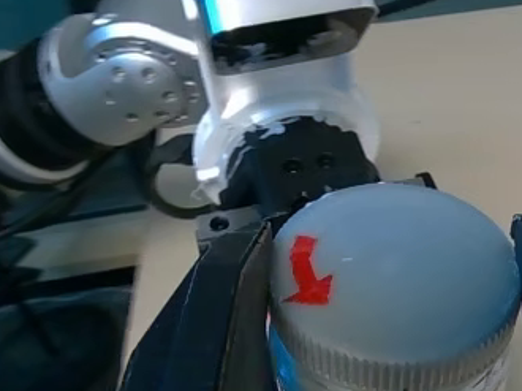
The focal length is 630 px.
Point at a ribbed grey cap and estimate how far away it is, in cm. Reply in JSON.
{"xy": [396, 287], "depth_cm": 11.9}
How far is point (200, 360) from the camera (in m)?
0.085
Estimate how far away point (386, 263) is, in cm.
12.3
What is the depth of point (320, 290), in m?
0.121
